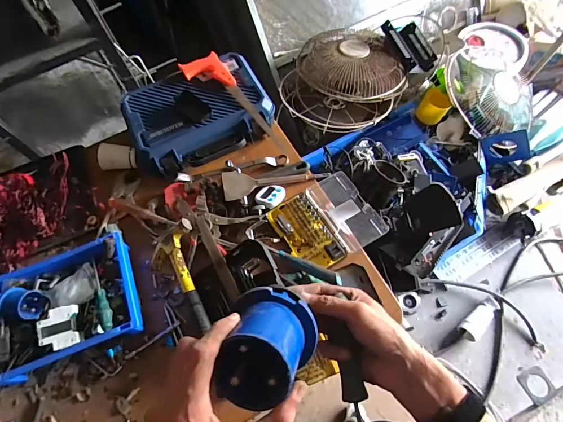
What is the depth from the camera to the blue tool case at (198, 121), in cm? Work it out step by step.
Edge pixels: (136, 159), (272, 101)
Real size across the line of sight ≈ 37.9 cm
Size in the image = √((272 - 136)² + (159 - 101)²) = 148 px
Focal length ≈ 340 px
Distance from the camera = focal length × real size / size in the image = 340 × 37.9 / 148 = 87.1 cm
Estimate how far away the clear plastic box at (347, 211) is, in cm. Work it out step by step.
Edge pixels: (323, 179), (371, 243)
Real size across the line of sight ≈ 18.9 cm
Size in the image = √((371 - 323)² + (243 - 179)²) = 80 px
Distance from the camera = focal length × real size / size in the image = 340 × 18.9 / 80 = 80.3 cm
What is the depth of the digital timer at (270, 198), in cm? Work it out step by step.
Edge pixels: (254, 197), (285, 197)
Real size across the line of sight ≈ 7.3 cm
Size in the image = 285 - 254 = 31 px
Distance from the camera = focal length × real size / size in the image = 340 × 7.3 / 31 = 80.1 cm
